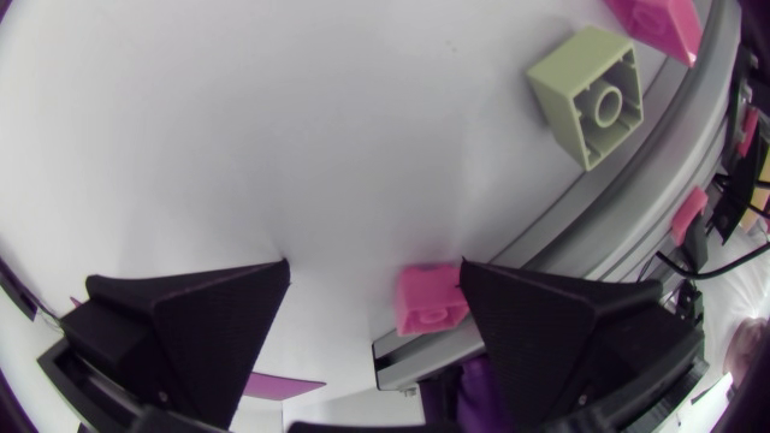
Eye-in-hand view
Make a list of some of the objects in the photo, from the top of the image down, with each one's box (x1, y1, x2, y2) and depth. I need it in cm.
- pink toy block: [395, 265, 469, 336]; 10.9 cm
- pink toy block: [243, 372, 326, 401]; 29.3 cm

